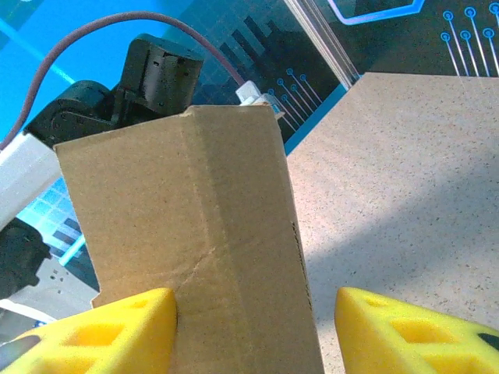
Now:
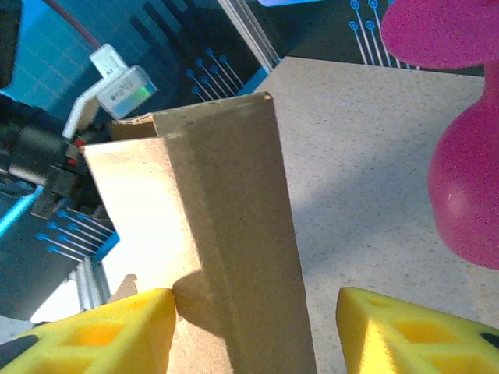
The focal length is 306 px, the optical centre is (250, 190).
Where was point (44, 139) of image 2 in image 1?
hidden
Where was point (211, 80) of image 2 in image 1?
[291, 98]
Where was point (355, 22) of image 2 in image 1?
[448, 33]
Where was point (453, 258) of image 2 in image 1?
out of view
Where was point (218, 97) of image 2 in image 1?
[297, 113]
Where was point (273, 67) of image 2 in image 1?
[352, 83]
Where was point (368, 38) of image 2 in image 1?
[462, 48]
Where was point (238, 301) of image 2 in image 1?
moved
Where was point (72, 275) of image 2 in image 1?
hidden
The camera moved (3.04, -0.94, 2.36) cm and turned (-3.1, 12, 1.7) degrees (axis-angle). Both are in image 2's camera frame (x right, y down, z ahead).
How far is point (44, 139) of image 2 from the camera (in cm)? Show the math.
In image 1: hidden, so can't triangulate
Depth by eye ≈ 23.0 cm
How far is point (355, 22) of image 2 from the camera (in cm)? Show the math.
In image 1: (448, 33)
Lens distortion: small
With the camera's turn undone = (448, 33) rotated by (3.1, -12, -1.7) degrees = (367, 24)
Disparity in x = 367 − 355 = 12 px
Pixels from centre = 367 − 250 = 117 px
Depth = (focal length × move right − pixels from centre × move ahead) ÷ disparity = (306 × 3.04 − 117 × 2.36) ÷ 12 = (930.24 − 276.12) ÷ 12 = 654.12 ÷ 12 = 54.5 cm
